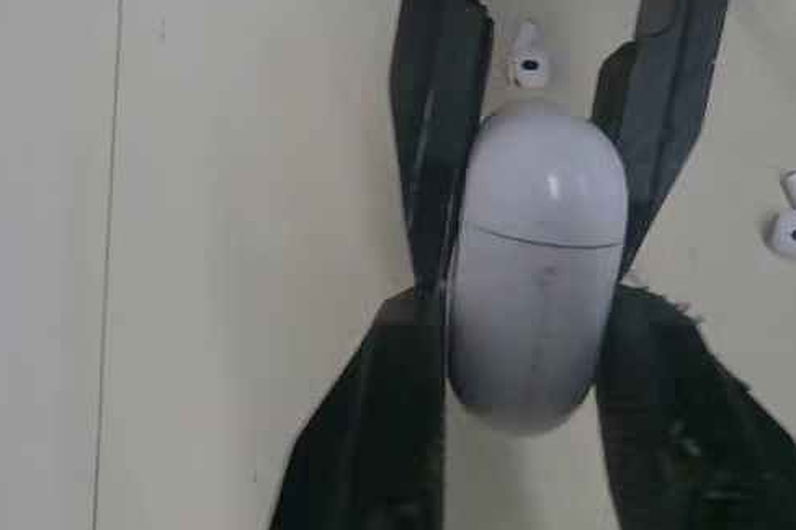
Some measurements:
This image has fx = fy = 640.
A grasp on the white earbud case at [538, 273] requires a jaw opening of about 2.0 centimetres.
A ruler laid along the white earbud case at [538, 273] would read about 4.2 centimetres.
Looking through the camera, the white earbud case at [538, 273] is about 7.6 centimetres away.
